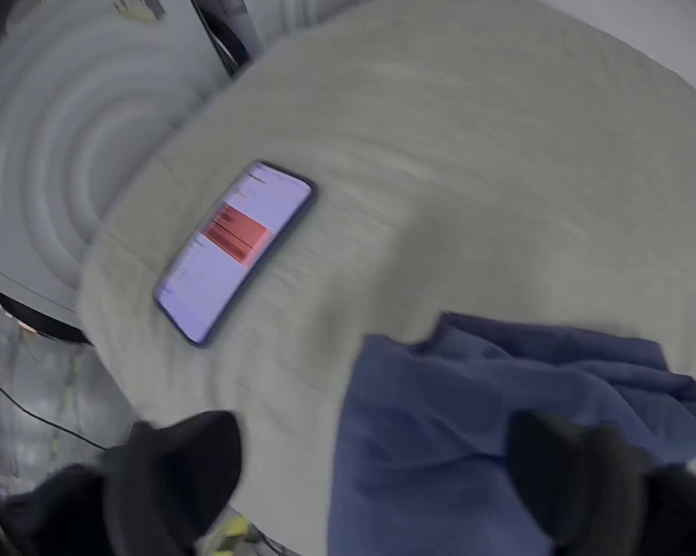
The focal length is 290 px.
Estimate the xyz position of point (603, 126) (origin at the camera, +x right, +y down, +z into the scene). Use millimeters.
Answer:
(278, -173, 198)

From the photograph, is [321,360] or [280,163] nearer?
[321,360]

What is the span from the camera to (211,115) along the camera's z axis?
330 millimetres

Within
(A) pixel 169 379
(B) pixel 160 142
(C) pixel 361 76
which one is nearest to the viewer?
(A) pixel 169 379

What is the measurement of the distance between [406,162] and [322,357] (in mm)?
169

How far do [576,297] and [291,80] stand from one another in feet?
1.303

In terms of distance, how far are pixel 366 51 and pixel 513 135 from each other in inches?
9.62

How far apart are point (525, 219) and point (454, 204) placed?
0.057m

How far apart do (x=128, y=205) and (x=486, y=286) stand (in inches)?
16.59

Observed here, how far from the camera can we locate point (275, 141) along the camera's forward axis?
0.270m

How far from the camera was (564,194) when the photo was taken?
0.183 metres

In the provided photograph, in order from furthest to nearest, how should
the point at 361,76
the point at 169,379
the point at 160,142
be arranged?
1. the point at 160,142
2. the point at 361,76
3. the point at 169,379

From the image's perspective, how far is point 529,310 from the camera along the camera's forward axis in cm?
16.1

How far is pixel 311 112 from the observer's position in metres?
0.277

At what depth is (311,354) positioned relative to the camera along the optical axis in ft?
0.608

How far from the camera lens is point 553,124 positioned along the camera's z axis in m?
0.211

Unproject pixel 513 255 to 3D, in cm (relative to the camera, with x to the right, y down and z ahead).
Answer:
(11.5, -1.6, 17.7)

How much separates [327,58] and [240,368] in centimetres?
39.5

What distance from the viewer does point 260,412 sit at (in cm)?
17.9

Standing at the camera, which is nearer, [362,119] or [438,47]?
[362,119]

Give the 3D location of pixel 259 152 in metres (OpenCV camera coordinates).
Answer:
(-0.093, -0.129, 0.269)

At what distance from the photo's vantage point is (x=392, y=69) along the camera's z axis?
0.928 ft
